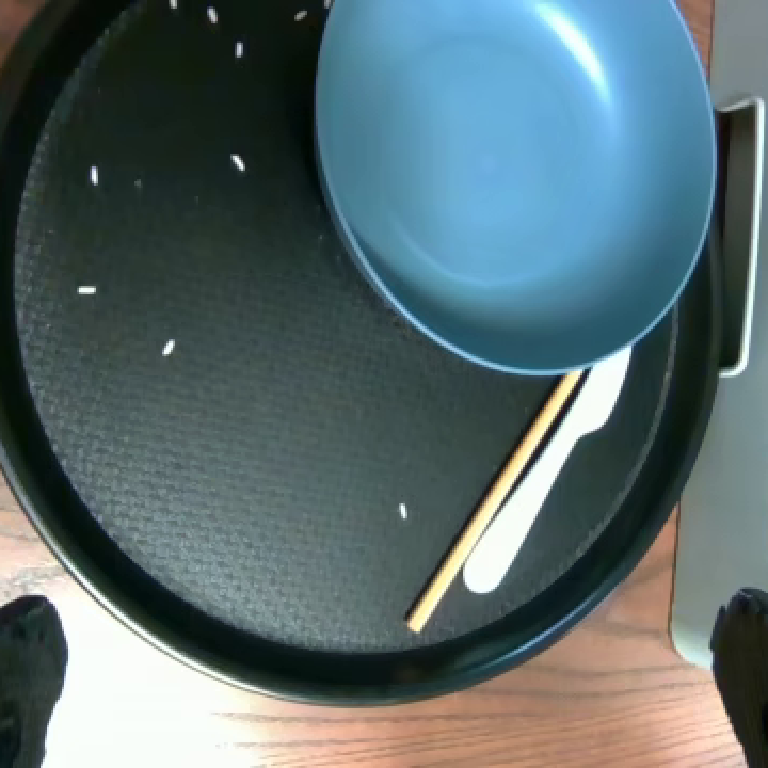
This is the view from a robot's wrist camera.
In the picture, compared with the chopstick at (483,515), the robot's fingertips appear lower.
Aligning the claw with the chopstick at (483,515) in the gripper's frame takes 4.5 cm right and 13.2 cm down.
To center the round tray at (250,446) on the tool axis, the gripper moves 5.8 cm left and 7.9 cm down.
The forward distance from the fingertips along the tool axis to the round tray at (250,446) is 17.9 cm.
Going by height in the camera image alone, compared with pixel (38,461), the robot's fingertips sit lower.
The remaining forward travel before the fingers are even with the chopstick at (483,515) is 20.3 cm.
